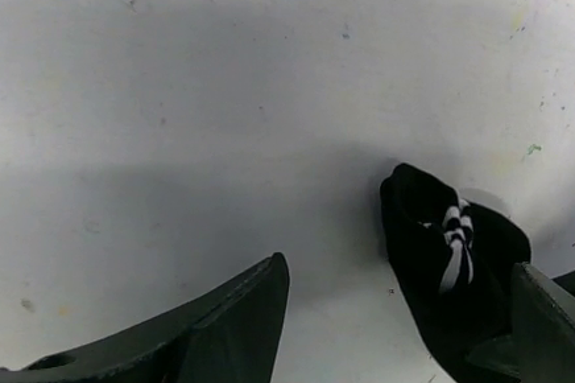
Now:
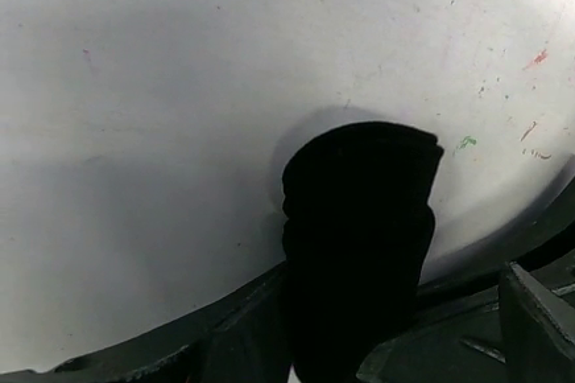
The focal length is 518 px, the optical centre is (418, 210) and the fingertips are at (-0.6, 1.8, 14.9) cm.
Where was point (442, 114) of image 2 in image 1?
[510, 128]
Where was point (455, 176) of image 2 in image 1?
[525, 178]
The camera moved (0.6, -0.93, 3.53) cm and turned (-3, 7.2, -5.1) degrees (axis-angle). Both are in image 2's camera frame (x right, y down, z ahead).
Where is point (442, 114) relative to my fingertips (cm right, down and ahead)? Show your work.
Match in image 1: (510, 128)
Lens distortion: small
Without the rotation = (510, 128) rotated by (3, -7.2, 5.1) degrees = (453, 107)
Shift in x = 453 - 442 = 11 px
Pixels from centre = 453 - 418 = 35 px
Depth = (focal length * move right - pixels from centre * move ahead) / shift = (518 * 0.6 - 35 * 3.53) / 11 = (310.8 - 123.55) / 11 = 187.25 / 11 = 17.0 cm
Right of the camera = (x - centre x) * depth / focal length = (442 - 418) * 17.0 / 518 = 0.8 cm
Down from the camera = (y - centre y) * depth / focal length = (114 - 210) * 17.0 / 518 = -3.2 cm
From the fingertips = (right, down, depth) - fingertips = (0.8, -3.2, 17.0) - (-0.6, 1.8, 14.9) = (1.4, -5.0, 2.1) cm
Between the fingers? no
